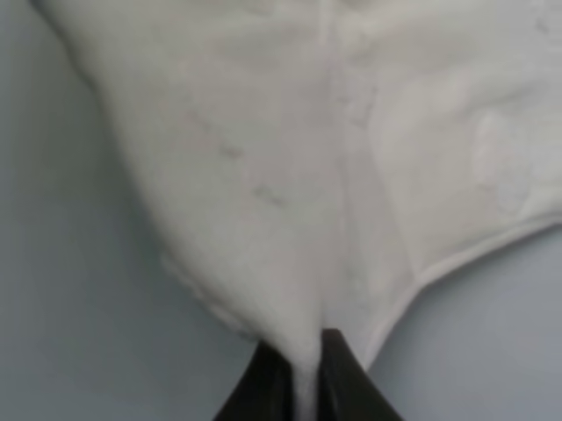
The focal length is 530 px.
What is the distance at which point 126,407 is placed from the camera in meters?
0.209

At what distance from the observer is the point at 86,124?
0.192 meters

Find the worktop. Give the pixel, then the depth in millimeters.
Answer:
[53,262], 201 millimeters

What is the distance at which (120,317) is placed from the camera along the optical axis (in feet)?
0.669

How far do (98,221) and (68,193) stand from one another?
1.5 cm

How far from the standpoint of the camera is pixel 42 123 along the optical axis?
0.192m

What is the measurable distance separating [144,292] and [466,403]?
0.427 ft

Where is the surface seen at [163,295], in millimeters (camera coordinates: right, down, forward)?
(-44, 31, 202)

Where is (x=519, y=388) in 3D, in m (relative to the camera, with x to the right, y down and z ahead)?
(0.046, 0.033, 0.102)

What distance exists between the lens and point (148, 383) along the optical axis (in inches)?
8.18

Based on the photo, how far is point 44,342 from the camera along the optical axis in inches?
8.11

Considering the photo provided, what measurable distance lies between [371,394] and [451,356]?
133 mm

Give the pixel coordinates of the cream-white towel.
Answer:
(263, 132)

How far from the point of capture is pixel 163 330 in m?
0.204

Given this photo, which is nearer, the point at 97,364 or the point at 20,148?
the point at 97,364

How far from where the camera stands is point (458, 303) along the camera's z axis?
0.201m

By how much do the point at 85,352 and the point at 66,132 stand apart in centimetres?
11.1

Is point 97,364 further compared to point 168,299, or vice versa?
point 168,299
